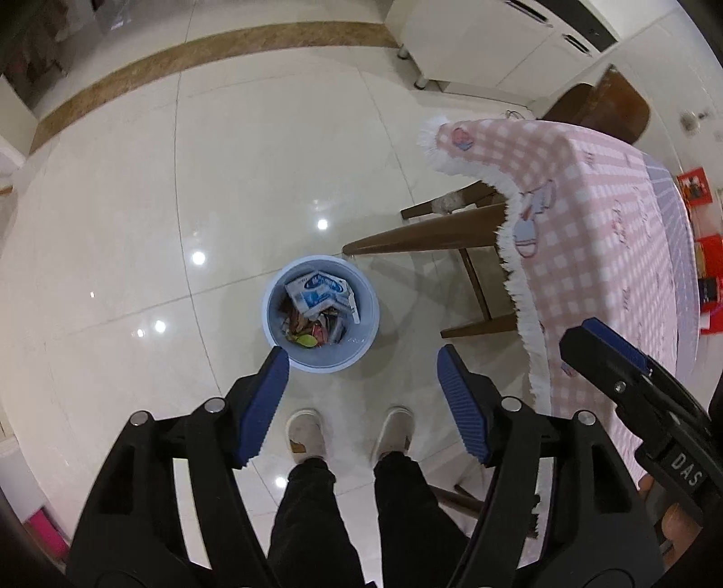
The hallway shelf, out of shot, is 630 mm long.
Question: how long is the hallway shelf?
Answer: 630 mm

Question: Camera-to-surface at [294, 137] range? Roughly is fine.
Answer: I'd say 849 mm.

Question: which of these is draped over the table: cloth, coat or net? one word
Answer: Cloth

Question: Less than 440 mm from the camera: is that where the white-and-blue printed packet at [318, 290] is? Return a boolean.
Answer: False

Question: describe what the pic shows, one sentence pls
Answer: A top-down view past a black gripper of a tiled floor with someone's feet, a round container of rubbish and a table draped in a checked cloth.

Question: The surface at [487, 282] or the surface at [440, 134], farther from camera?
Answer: Farther: the surface at [487, 282]

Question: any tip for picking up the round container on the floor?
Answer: Grip it by the rim and keep it upright so the contents don't spill.

